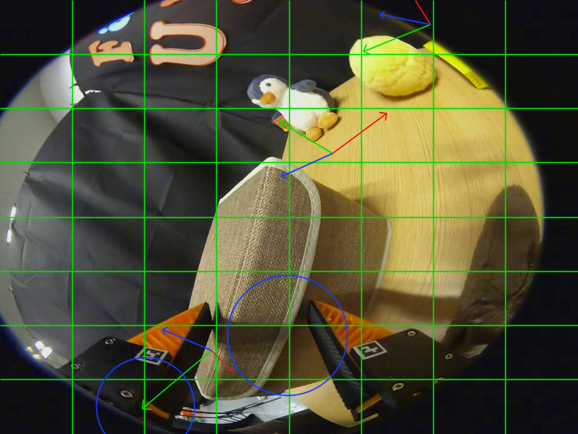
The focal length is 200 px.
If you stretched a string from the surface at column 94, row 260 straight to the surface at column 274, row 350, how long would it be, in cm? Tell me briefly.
Close to 98.3 cm.
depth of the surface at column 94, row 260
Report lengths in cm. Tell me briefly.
About 55.3 cm.
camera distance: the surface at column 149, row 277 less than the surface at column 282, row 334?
no
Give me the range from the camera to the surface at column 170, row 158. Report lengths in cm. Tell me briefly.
Somewhere near 77.6 cm.
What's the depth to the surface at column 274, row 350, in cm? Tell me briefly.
Approximately 11.6 cm.
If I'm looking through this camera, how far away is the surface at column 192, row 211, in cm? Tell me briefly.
Around 80.2 cm.
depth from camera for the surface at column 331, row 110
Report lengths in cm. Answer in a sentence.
The depth is 41.2 cm.
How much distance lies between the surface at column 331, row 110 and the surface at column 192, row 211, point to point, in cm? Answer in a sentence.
It's about 71.5 cm.
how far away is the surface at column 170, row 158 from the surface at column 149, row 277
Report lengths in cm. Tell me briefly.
Straight line: 64.5 cm.
